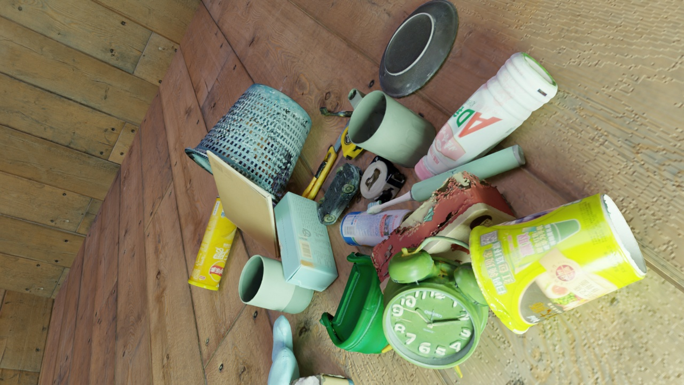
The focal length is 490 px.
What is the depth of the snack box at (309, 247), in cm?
84.2
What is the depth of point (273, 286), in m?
0.80
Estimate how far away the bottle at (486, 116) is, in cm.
61.4
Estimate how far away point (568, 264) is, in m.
0.40
